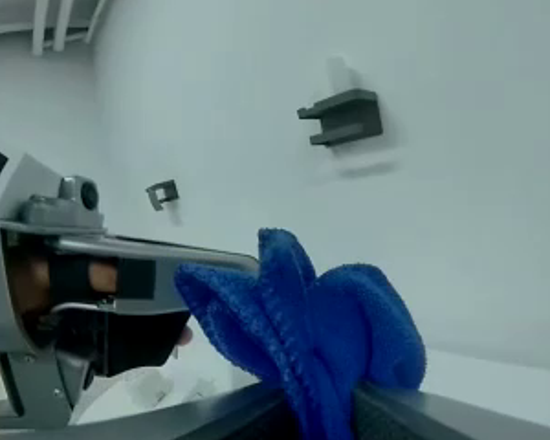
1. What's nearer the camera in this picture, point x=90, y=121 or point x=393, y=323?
Point x=393, y=323.
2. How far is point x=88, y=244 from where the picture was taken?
12.1 centimetres.
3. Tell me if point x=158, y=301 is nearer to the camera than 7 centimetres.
No.
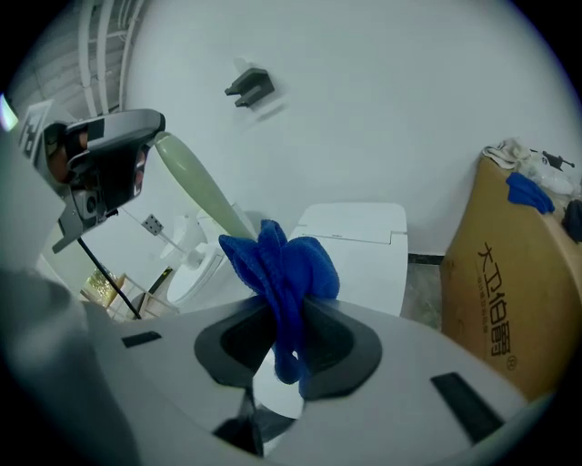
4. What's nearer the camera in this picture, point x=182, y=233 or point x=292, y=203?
Point x=292, y=203.
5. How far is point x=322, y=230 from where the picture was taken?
47.7 centimetres.
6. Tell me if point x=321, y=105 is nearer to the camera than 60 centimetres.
Yes.
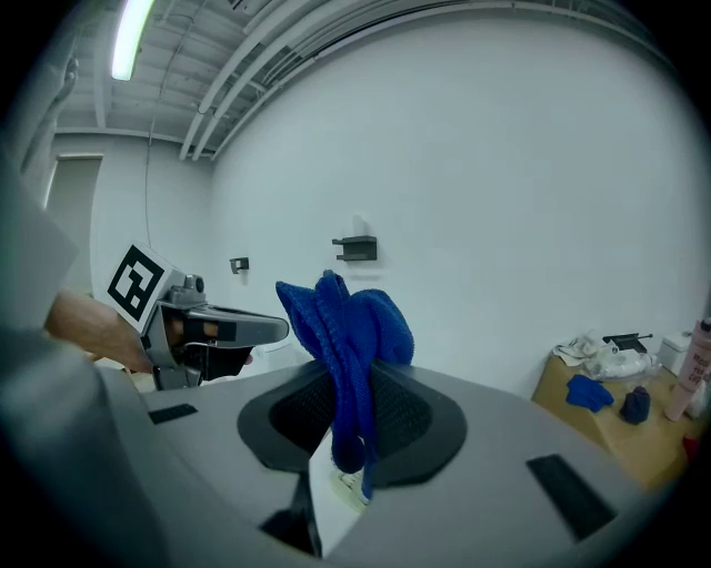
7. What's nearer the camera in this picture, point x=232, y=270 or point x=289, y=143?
Point x=289, y=143.
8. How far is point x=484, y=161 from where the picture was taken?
43.2 centimetres.
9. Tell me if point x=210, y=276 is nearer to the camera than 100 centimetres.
No.
